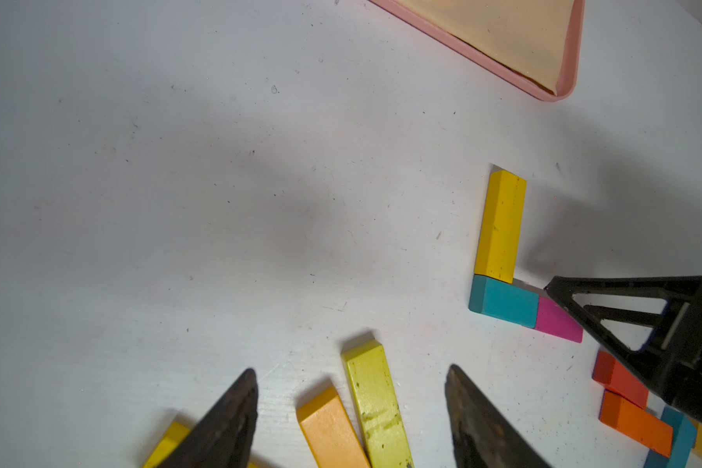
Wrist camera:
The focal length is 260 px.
From this vantage point, how far off is the yellow-green block at (375, 405)?
About 18.0cm.
From this vantage point, how far off is the amber block at (328, 429)?
About 17.0cm.
What horizontal-and-vertical displacement aligns the gripper with the yellow-green block at (375, 405)?
Roughly 1.8cm right and 9.4cm down.
Looking at the wrist feed, should the fingers be moved up or down to point at the amber block at (328, 429)?
That's a move down.
Should the hand be moved left or right to match up with the amber block at (328, 429)?
The answer is left.
